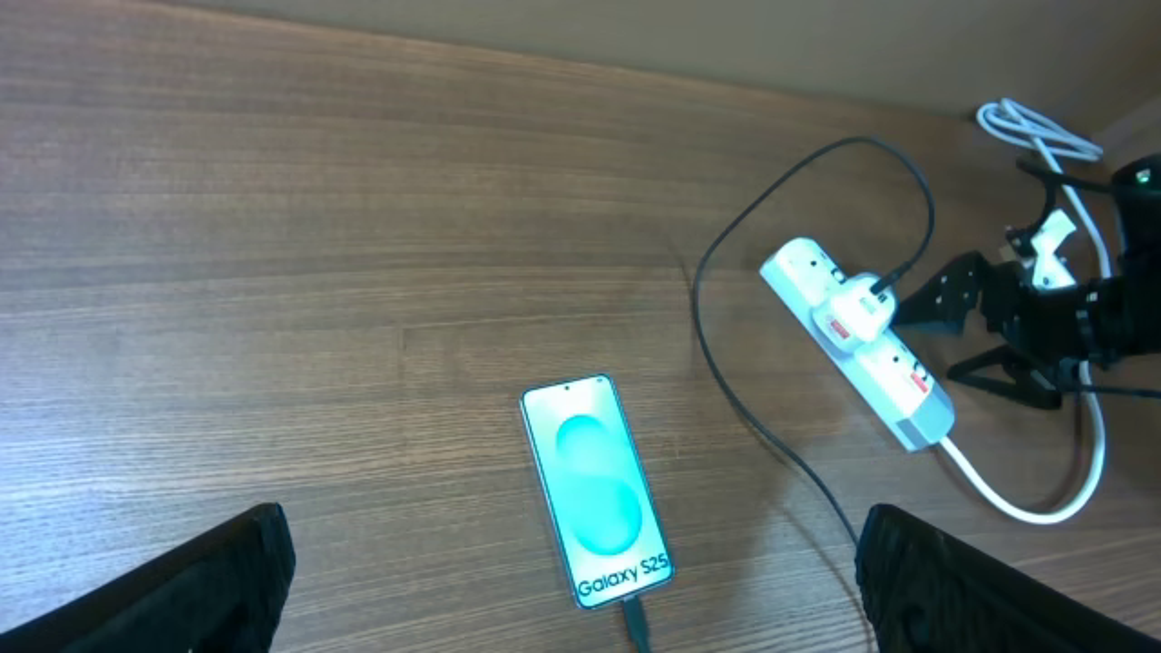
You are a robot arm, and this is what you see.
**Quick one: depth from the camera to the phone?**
38.5 cm

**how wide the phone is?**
6.9 cm

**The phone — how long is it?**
14.6 cm

